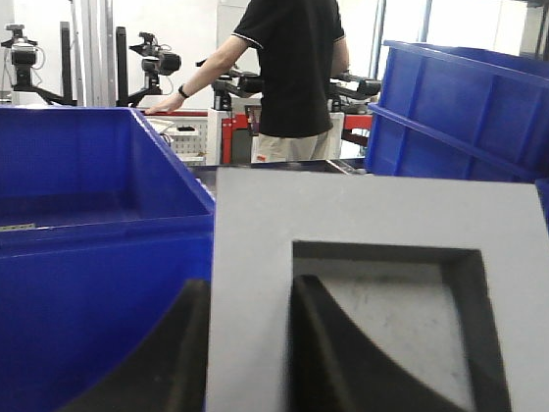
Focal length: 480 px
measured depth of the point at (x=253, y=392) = 4.0 inches
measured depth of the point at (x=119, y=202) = 34.4 inches
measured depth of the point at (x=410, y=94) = 42.6 inches
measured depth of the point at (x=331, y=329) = 3.6 inches
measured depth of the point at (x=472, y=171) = 38.0 inches
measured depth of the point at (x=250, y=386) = 4.0 inches
